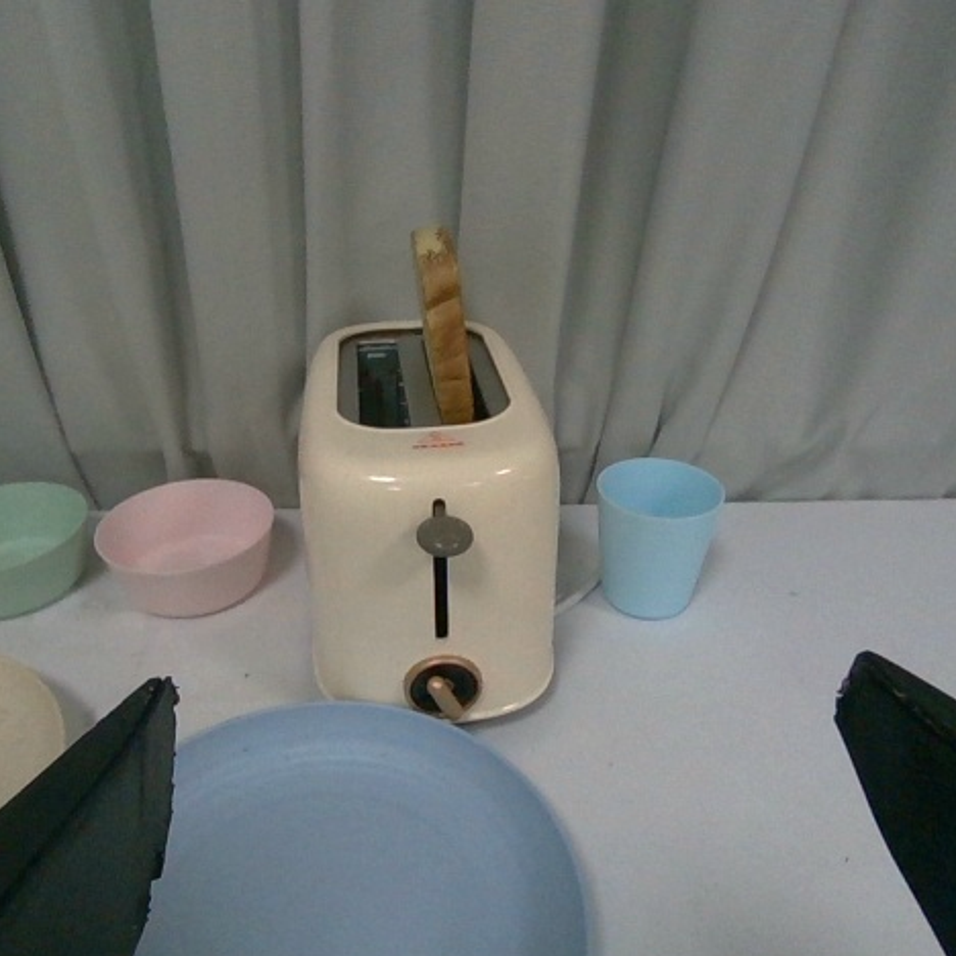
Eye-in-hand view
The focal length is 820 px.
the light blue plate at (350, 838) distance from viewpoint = 373 mm
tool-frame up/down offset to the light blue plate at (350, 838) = Down by 251 mm
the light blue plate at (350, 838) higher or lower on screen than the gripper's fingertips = Lower
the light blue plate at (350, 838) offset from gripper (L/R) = Left by 36 mm
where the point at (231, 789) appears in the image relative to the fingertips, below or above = Below
